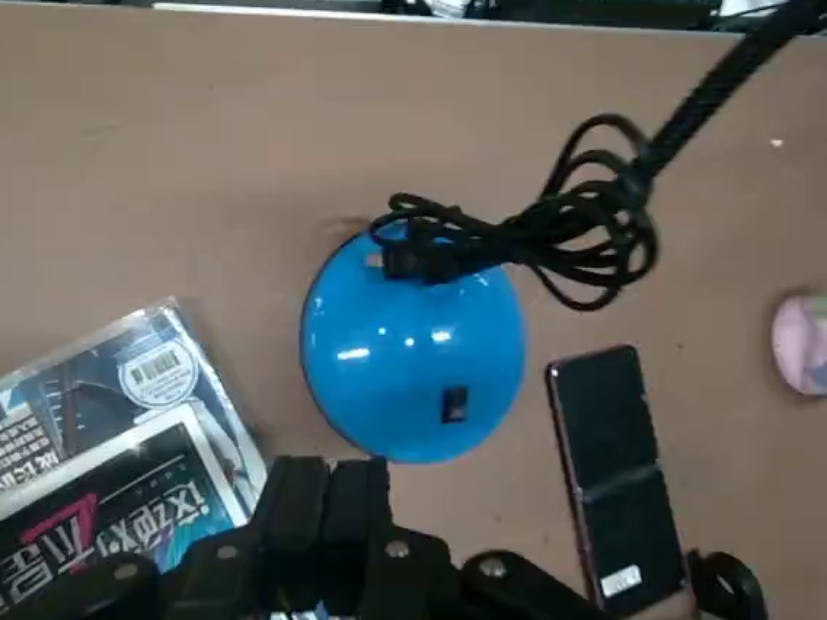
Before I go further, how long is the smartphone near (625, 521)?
0.170 m

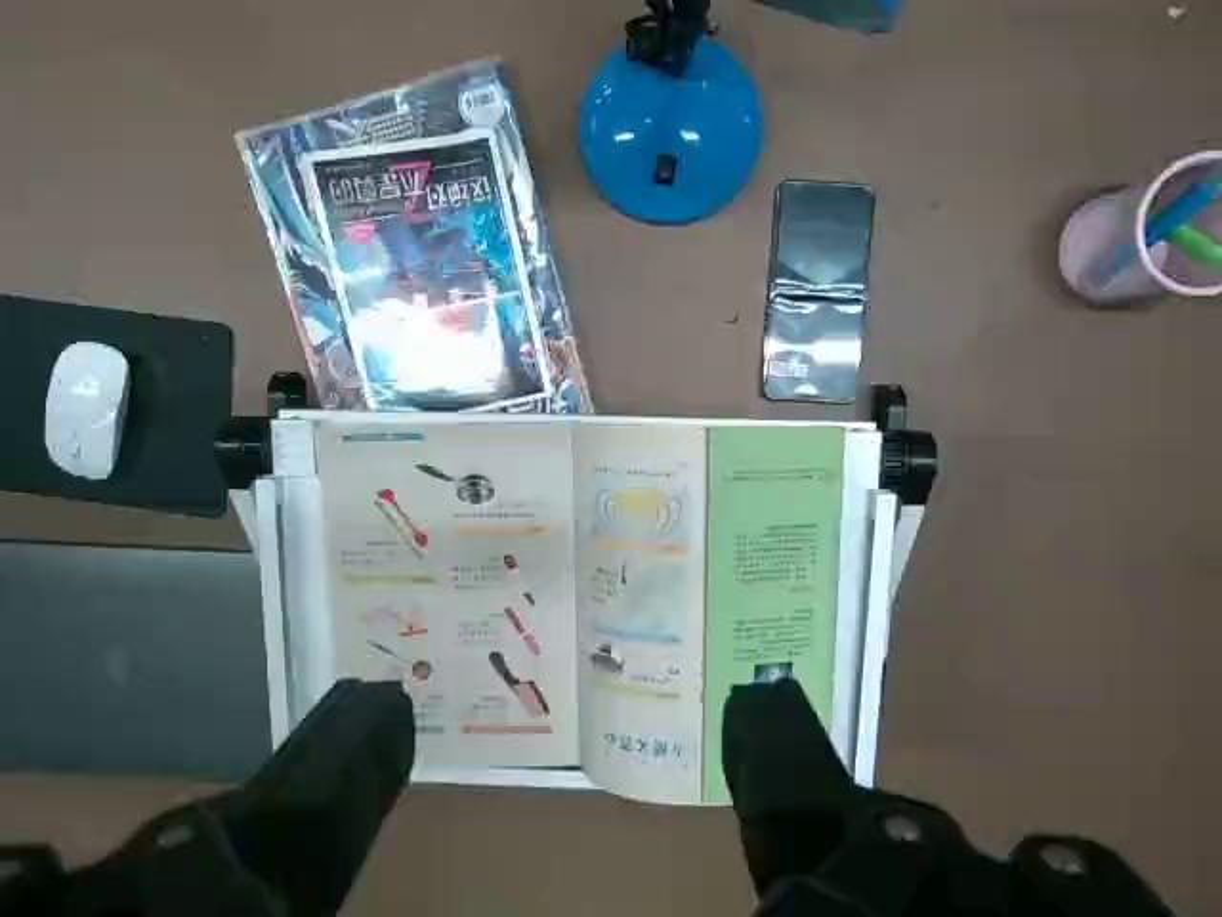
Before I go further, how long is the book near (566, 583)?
0.335 m

